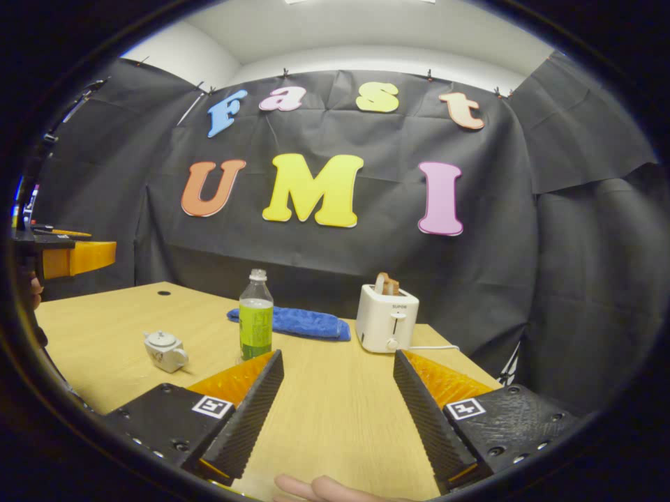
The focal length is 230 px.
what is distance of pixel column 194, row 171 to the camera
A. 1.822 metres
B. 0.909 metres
B. 0.909 metres
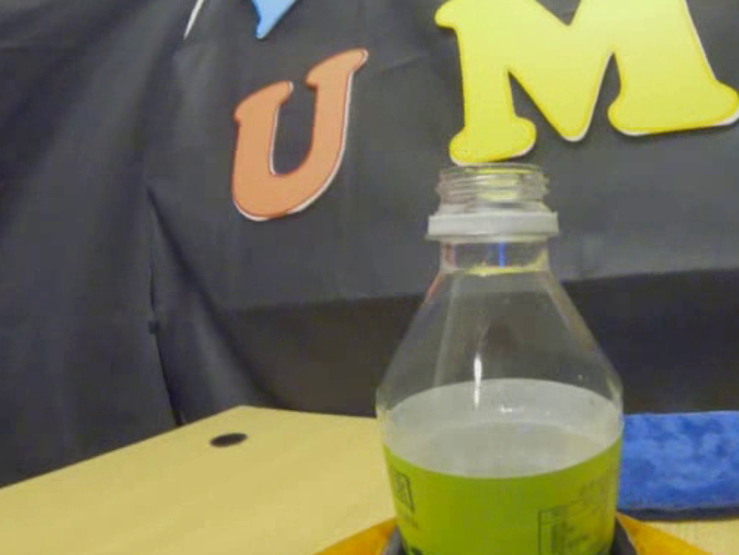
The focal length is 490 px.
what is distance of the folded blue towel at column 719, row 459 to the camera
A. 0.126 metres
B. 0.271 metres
B. 0.271 metres
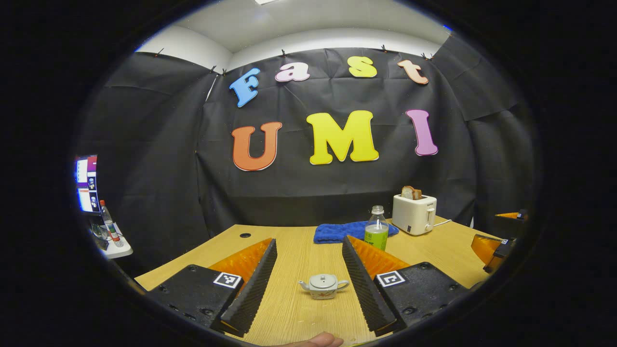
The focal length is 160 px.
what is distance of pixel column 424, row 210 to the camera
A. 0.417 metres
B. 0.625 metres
A. 0.417 metres
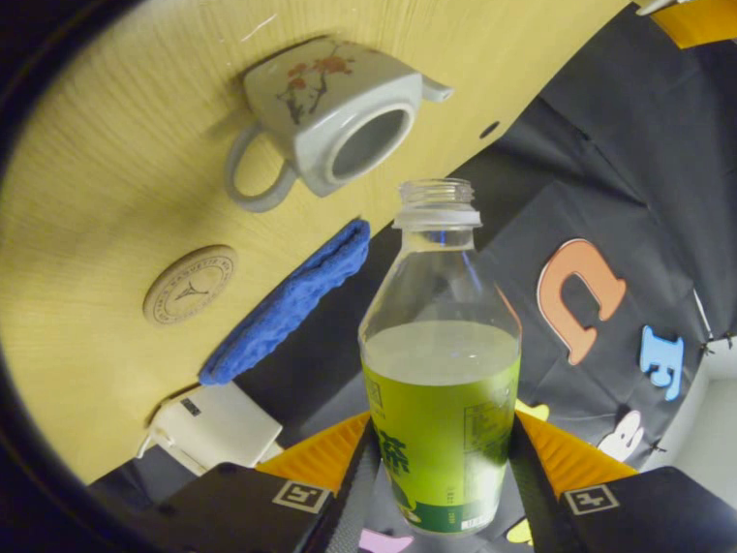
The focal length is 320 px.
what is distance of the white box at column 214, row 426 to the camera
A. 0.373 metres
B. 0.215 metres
A. 0.373 metres
